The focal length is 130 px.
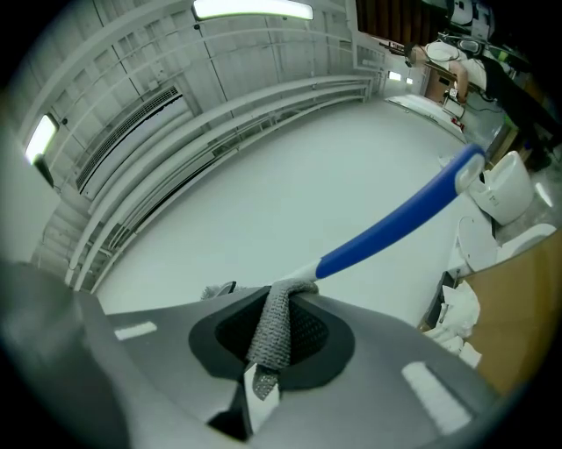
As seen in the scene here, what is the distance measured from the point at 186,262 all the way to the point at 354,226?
3.681 ft

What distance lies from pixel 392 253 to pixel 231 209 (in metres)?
1.082

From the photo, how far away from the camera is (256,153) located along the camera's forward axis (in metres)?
1.244

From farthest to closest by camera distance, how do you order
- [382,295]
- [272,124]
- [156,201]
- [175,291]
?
[272,124]
[156,201]
[175,291]
[382,295]

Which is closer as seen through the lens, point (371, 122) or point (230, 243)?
point (230, 243)

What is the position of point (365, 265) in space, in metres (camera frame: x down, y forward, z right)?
(0.231, 0.598, 0.455)

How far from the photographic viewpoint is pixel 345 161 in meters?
0.969

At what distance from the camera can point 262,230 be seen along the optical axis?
82.2 cm

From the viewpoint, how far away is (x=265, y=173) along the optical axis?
107.0 cm

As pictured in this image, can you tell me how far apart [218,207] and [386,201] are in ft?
4.035

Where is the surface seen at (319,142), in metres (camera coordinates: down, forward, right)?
(-0.767, 1.155, 0.401)

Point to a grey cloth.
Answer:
(273, 329)

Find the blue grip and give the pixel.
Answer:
(395, 224)

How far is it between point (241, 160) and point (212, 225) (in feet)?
2.378

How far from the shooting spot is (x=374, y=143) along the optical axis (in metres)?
1.037

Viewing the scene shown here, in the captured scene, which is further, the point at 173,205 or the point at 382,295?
the point at 173,205

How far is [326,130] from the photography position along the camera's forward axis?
4.134ft

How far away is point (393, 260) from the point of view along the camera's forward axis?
1.864ft

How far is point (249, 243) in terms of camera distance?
2.605ft
